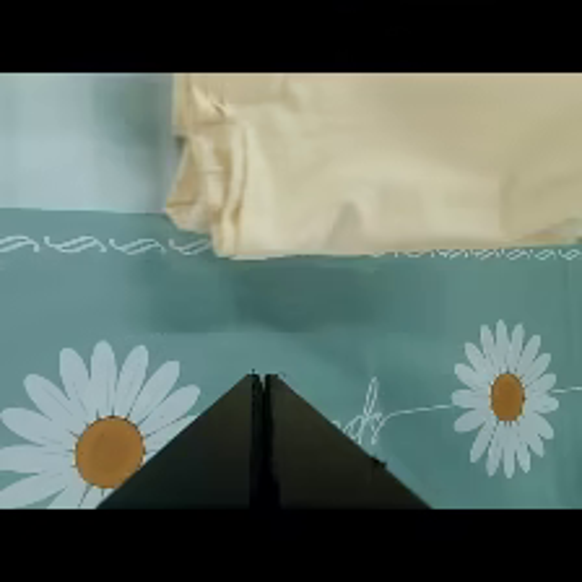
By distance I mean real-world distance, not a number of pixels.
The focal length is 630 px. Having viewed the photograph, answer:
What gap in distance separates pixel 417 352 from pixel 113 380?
0.711 feet

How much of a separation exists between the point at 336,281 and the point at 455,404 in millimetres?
135

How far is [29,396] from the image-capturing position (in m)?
0.319

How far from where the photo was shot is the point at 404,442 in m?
0.433

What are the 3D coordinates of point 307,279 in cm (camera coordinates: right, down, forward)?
(2.4, -1.4, 40.5)

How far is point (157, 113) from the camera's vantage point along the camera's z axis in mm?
363

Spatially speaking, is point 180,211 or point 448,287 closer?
point 180,211

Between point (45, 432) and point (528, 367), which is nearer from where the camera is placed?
point (45, 432)

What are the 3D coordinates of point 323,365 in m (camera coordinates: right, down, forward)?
(0.034, 0.042, 0.406)

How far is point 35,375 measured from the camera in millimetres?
321

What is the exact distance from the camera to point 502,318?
0.488 meters

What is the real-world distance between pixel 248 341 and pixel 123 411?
0.281ft

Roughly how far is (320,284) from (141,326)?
0.405ft

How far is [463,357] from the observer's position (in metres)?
0.466

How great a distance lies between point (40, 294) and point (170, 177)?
100 millimetres

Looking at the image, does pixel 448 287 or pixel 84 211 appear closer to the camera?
pixel 84 211

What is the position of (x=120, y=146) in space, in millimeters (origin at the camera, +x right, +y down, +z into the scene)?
(-85, -87, 351)

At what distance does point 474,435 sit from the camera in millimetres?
465

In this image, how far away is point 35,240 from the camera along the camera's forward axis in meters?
0.326

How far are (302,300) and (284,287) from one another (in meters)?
0.015

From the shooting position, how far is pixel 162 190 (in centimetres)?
36.1
